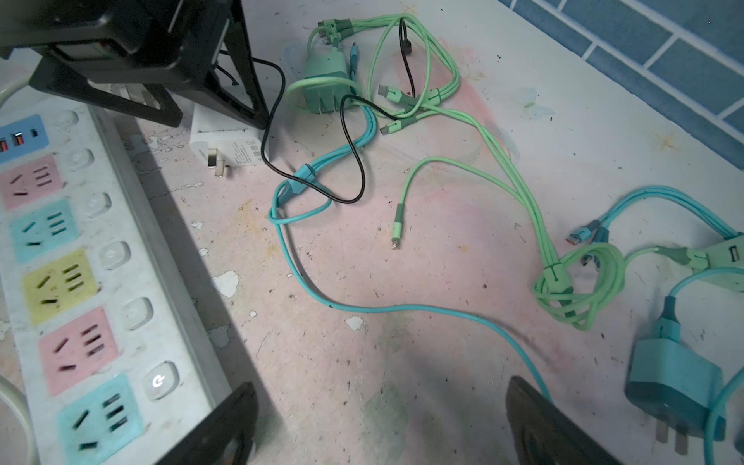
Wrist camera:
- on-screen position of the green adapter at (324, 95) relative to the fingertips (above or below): above
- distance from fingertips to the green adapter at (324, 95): 23.5 centimetres
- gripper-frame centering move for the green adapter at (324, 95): left by 4.7 centimetres, up by 9.2 centimetres
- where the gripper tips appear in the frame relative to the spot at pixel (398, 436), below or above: above
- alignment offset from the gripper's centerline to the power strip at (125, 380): left by 13.9 centimetres, down by 4.0 centimetres
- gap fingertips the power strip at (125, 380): 14.9 centimetres
